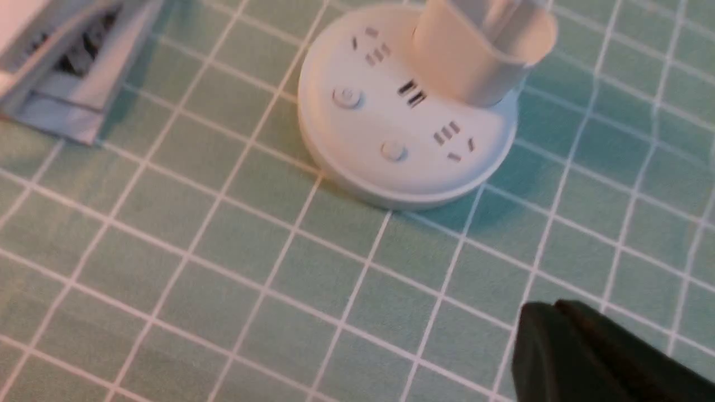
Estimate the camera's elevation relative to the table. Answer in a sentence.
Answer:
It's 29.7 centimeters up.
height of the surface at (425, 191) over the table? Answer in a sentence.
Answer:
Its height is 2.8 centimeters.
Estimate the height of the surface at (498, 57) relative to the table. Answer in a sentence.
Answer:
Its height is 8.0 centimeters.
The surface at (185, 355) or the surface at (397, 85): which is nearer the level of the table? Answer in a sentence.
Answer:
It's the surface at (185, 355).
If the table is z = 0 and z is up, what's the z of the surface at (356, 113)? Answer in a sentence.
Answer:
Its height is 3.1 centimeters.
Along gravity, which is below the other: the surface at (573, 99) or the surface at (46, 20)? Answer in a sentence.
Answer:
The surface at (573, 99) is lower.
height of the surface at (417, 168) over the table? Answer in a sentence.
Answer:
It's 3.1 centimeters up.
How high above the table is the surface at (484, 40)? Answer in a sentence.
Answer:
Its height is 8.1 centimeters.
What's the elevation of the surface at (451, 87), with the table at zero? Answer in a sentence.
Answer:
Its height is 3.1 centimeters.
